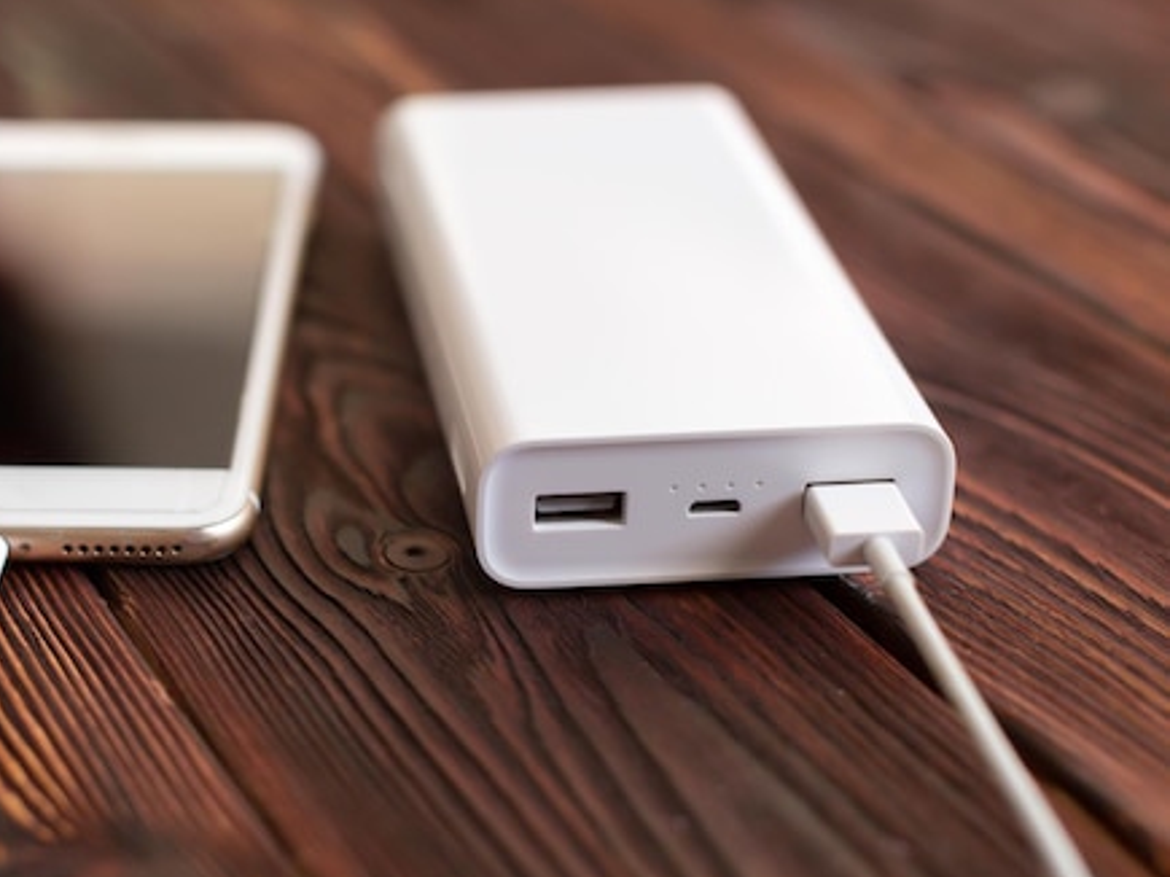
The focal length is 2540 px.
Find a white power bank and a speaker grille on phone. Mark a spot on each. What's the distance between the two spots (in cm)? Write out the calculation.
White power bank: at (641, 340), depth ~ 39.6 cm
Speaker grille on phone: at (122, 550), depth ~ 39.6 cm
Gap across the image ~ 8.7 cm
Depth gap = 39.6 - 39.6 = 0.0 cm
Total distance = sqrt(gap across the image**2 + depth gap**2) = sqrt(8.7**2 + 0.0**2) = 8.7 cm
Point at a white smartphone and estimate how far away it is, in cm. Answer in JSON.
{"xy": [47, 348], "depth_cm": 43.4}
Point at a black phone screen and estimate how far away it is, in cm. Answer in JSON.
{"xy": [55, 321], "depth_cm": 44.3}
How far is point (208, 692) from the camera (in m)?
0.38
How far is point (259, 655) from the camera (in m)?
0.38
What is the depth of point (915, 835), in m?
0.35
